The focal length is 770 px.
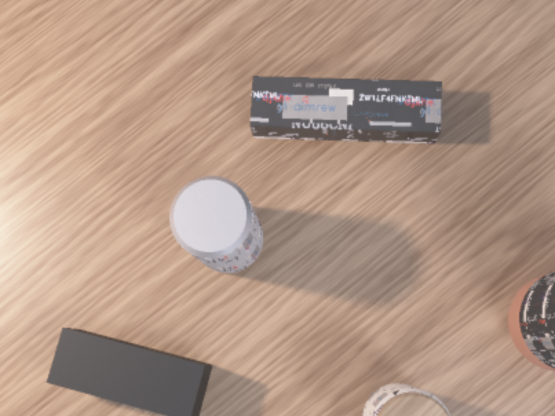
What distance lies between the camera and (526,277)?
701mm

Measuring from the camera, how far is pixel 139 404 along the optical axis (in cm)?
64.9

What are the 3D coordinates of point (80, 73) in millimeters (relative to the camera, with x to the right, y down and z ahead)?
(-194, -132, 763)

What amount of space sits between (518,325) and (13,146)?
19.77 inches

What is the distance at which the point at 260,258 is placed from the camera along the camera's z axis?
2.357 feet

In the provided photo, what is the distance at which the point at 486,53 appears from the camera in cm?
74.3

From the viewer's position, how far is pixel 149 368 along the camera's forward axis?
0.655 m

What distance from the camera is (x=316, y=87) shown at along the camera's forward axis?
2.315ft

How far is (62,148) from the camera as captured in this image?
75.0 cm

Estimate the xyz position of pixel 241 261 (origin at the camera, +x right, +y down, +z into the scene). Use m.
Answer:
(-0.031, 0.046, 0.665)

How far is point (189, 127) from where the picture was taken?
2.450ft
